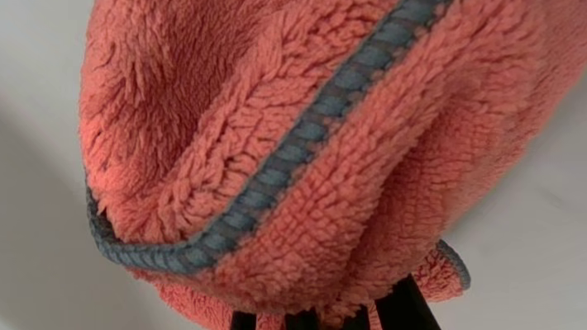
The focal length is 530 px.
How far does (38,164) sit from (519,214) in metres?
0.28

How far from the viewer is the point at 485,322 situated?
0.946 ft

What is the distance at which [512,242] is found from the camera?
276 millimetres

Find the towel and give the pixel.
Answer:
(305, 120)

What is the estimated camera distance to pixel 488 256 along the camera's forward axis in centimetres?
27.9

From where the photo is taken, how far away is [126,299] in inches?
12.72

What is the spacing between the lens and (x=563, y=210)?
26.9 centimetres

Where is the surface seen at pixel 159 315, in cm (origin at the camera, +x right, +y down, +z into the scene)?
(-8.5, 9.6, 32.7)

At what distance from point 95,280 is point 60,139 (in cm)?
9.7

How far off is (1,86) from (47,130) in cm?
4.3

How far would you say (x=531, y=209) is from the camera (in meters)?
0.27

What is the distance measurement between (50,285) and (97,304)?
0.095 feet

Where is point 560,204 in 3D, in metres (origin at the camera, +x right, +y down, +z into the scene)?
(0.133, 0.020, 0.268)

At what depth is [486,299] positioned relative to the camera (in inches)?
11.22

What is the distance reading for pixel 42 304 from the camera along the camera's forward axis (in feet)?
0.96
